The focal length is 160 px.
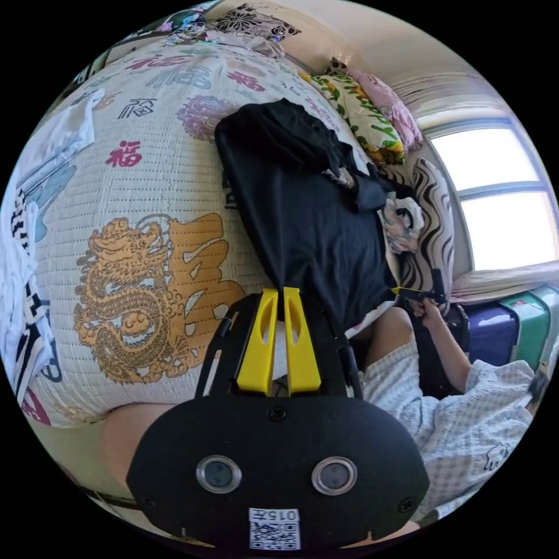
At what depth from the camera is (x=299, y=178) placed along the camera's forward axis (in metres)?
0.273

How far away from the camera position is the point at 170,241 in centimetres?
15.0

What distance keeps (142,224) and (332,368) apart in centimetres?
21.0

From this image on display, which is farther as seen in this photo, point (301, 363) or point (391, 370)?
point (391, 370)

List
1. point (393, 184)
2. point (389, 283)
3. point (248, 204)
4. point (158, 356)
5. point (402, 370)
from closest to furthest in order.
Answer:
point (158, 356) → point (248, 204) → point (402, 370) → point (389, 283) → point (393, 184)

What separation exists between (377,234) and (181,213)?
0.569 metres

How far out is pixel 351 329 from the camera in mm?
386

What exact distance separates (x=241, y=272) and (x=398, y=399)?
490 mm

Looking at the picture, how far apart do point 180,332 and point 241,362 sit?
0.124m

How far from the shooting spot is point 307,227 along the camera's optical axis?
27.9cm

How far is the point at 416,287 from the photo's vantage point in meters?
0.634

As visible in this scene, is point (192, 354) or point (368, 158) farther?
point (368, 158)

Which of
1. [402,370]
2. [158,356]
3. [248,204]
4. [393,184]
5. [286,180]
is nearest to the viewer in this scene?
[158,356]

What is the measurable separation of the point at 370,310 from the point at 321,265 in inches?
9.91

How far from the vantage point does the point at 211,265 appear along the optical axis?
0.180 meters

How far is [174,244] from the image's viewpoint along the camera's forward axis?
15.3 centimetres

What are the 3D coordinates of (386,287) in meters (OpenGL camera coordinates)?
(0.348, -0.011, -0.485)

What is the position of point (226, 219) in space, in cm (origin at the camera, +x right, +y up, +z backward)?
(-7.3, 8.4, -19.4)

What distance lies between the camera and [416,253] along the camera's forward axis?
665 mm

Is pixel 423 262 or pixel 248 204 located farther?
pixel 423 262

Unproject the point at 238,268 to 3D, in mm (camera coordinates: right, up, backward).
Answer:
(-57, 20, -202)

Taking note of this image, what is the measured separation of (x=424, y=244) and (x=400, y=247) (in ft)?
0.476

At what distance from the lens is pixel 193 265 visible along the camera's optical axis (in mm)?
166
